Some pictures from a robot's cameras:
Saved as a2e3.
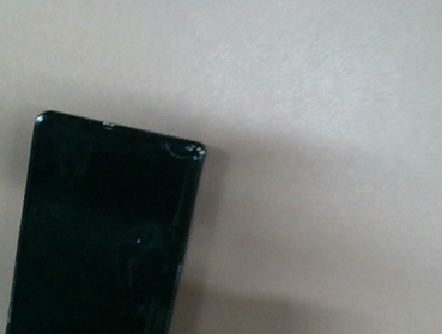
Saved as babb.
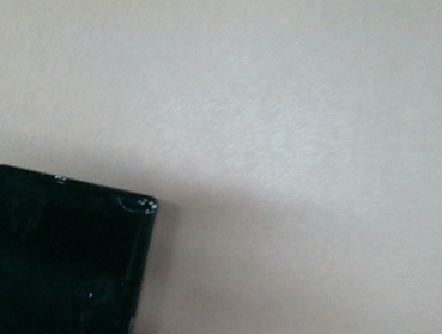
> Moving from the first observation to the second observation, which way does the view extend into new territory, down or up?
up
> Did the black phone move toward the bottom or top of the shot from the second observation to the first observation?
top
